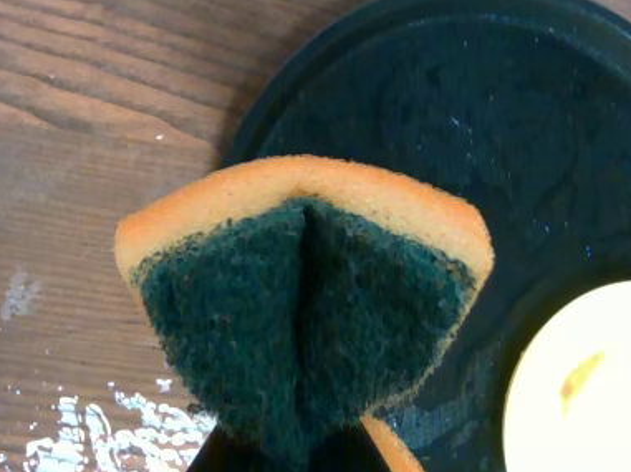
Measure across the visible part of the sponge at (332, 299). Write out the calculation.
Real span ≈ 3.9 cm
Endpoints: (225, 169), (410, 394)
Apparent span = √((410 - 225)² + (394 - 169)²) = 291 px
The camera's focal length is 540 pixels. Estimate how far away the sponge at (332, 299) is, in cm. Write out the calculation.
Distance = focal length × real span / apparent span = 540 × 3.9 / 291 = 7.2 cm
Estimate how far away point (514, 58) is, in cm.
33.3
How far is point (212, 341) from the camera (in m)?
0.067
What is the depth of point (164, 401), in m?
0.285
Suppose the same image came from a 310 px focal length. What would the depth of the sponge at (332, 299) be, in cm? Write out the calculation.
Distance = focal length × real span / apparent span = 310 × 3.9 / 291 = 4.2 cm
